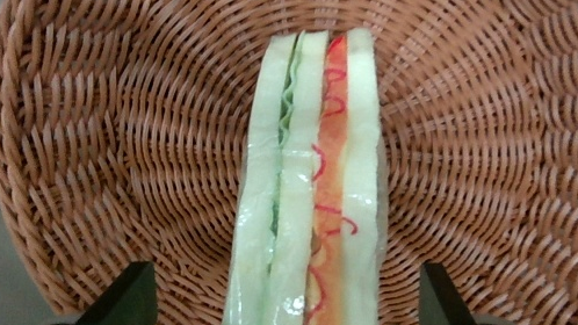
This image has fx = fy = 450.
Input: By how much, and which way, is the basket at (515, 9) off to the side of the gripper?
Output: right by 10.0 cm
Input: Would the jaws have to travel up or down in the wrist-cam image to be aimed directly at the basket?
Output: up
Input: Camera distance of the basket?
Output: roughly 20.4 cm
